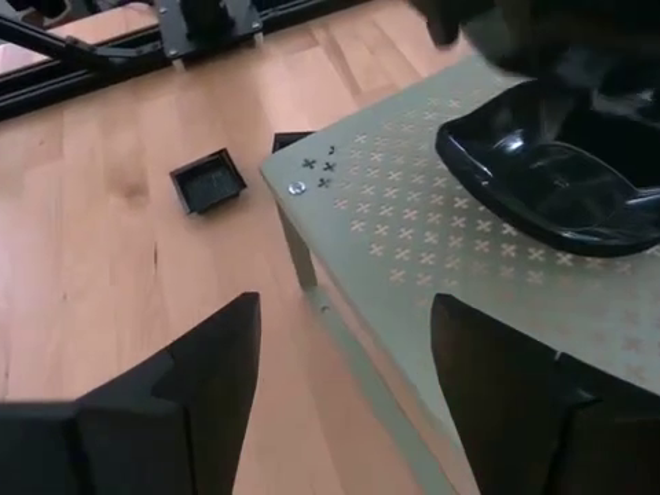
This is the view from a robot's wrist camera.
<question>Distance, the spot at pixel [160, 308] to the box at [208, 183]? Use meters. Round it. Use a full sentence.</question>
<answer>From the spot at pixel [160, 308] to the box at [208, 183] it is 0.13 m.</answer>
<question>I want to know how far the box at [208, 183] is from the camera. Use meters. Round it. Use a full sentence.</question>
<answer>From the viewpoint of this photo, the box at [208, 183] is 0.44 m away.</answer>
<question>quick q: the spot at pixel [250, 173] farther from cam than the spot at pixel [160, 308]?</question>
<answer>Yes</answer>
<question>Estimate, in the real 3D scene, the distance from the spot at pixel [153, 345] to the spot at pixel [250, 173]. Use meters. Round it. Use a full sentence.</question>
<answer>Measured in 3D, the distance from the spot at pixel [153, 345] to the spot at pixel [250, 173] is 0.19 m.</answer>
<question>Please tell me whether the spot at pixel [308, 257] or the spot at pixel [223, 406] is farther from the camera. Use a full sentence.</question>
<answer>Of the spot at pixel [308, 257] and the spot at pixel [223, 406], the more distant from the viewpoint is the spot at pixel [308, 257].</answer>
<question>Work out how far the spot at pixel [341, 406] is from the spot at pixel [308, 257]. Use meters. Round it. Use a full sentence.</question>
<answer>A string stretched from the spot at pixel [341, 406] to the spot at pixel [308, 257] would measure 0.11 m.</answer>
